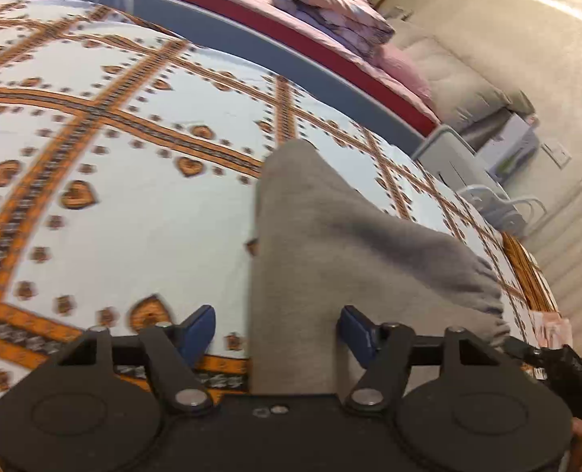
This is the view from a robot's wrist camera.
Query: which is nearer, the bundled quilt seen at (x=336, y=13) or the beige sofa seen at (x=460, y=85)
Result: The bundled quilt
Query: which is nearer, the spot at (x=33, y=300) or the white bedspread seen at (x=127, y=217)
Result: The spot at (x=33, y=300)
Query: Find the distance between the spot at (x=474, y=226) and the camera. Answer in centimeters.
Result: About 66.8 centimeters
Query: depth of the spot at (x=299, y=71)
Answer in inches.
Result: About 37.2 inches
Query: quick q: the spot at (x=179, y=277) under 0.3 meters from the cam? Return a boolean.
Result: True
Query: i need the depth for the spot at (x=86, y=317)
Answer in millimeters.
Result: About 120 millimeters
